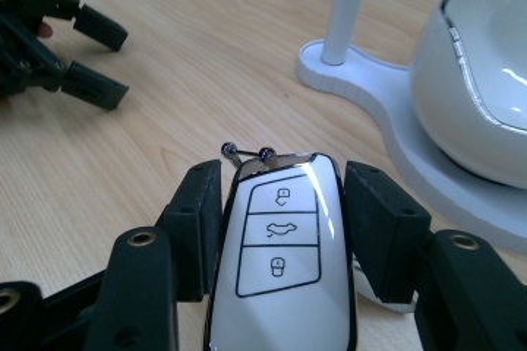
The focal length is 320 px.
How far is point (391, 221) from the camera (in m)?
0.076
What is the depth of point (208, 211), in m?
0.085
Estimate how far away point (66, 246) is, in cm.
17.7
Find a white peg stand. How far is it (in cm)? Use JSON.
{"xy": [517, 217], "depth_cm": 17.6}
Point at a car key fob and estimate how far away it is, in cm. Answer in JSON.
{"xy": [281, 307], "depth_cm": 8.1}
